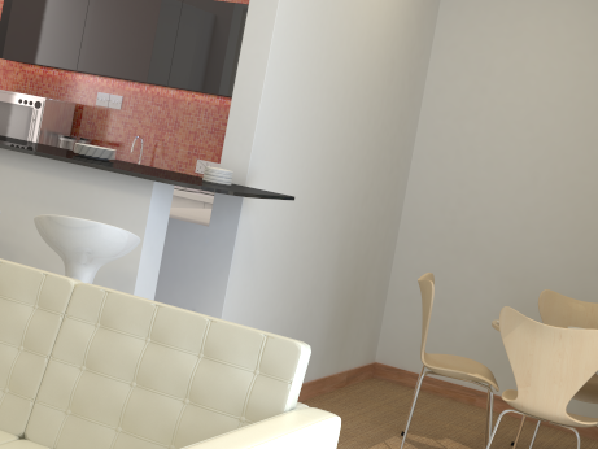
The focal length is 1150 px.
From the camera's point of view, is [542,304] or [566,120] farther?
[566,120]

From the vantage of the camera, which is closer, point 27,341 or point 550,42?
point 27,341

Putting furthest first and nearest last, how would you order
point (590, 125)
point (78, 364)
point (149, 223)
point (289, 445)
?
point (590, 125) → point (149, 223) → point (78, 364) → point (289, 445)

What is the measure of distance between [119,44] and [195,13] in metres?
0.66

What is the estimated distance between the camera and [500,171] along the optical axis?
763cm

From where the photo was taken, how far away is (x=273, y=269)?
6088 millimetres

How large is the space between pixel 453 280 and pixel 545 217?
28.7 inches

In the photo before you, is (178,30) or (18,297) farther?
(178,30)

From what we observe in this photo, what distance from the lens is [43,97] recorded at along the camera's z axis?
848 centimetres

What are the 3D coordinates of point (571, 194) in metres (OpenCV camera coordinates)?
(1.70, -0.20, 7.45)

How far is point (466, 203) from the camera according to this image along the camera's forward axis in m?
7.71

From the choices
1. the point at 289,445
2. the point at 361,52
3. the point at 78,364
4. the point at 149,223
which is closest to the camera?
the point at 289,445

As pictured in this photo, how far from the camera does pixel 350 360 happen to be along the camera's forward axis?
295 inches

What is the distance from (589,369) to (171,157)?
4.13m

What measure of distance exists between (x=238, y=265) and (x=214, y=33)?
2.84 metres

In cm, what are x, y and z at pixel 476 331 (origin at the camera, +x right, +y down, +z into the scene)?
(114, 68, 769)

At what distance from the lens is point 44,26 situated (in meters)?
8.62

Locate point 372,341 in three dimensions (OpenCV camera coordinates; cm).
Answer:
(48, 77, 783)

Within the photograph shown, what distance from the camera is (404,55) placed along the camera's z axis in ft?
24.0

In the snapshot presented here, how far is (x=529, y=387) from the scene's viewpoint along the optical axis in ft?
17.8

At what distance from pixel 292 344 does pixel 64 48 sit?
581cm

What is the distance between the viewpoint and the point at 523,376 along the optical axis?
543cm

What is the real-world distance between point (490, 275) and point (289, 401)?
4591 mm
